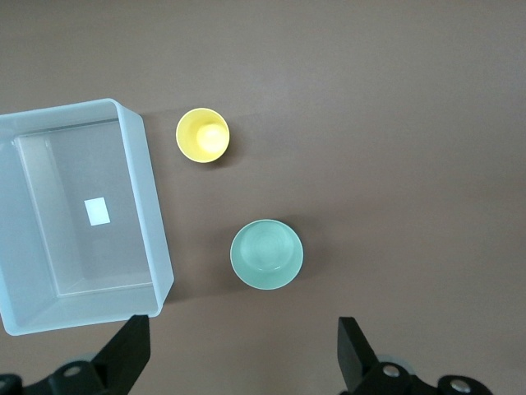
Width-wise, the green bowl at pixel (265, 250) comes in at 12.3 cm.
